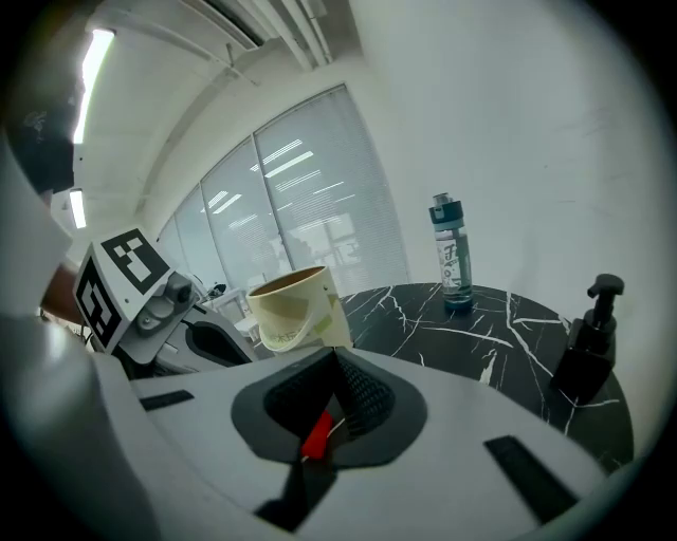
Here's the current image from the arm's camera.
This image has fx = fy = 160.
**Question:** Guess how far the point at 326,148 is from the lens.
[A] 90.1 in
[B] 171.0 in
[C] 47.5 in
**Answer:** [C]

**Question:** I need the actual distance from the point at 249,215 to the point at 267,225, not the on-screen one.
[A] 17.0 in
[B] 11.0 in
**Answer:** [B]

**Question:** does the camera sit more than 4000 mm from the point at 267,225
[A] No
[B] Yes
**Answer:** [A]

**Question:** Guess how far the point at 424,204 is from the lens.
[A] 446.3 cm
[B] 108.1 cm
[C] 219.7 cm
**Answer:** [B]

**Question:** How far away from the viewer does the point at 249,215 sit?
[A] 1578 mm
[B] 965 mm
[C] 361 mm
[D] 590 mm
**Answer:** [A]

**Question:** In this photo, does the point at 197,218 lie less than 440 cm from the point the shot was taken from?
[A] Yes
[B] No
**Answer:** [A]

